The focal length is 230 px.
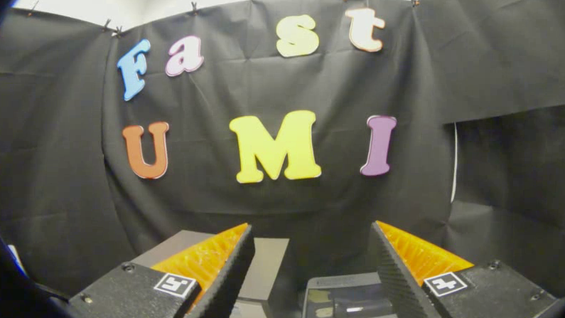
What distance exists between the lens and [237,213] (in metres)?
0.90

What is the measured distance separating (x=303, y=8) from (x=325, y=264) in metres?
1.32

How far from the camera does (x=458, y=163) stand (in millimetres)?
757

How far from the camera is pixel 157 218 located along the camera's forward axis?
3.113 feet

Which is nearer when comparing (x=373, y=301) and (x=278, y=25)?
(x=373, y=301)

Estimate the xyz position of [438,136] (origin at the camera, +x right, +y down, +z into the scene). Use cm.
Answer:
(60.7, -8.7, 74.0)

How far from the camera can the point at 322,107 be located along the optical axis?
0.79 metres

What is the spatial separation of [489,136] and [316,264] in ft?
3.15

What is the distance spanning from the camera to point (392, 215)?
0.87 metres

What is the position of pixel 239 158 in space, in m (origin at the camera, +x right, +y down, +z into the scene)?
(-0.158, -0.001, 0.841)

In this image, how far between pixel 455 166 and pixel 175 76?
127.3 centimetres

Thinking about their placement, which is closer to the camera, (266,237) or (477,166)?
(477,166)

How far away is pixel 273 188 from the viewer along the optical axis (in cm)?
85.7

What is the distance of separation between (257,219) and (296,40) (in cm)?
82.5

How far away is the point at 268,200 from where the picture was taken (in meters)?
0.87

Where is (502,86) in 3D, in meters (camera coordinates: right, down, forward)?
(0.660, -0.237, 0.411)

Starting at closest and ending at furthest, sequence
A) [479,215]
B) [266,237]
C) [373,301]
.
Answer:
[373,301] → [479,215] → [266,237]

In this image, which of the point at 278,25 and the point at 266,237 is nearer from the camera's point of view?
the point at 278,25

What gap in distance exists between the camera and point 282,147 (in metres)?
0.82

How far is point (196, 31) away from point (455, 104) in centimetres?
115.0

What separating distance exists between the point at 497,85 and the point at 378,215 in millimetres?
742

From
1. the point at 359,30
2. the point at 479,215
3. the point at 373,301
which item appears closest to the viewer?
the point at 373,301

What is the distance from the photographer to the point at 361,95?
2.583 feet
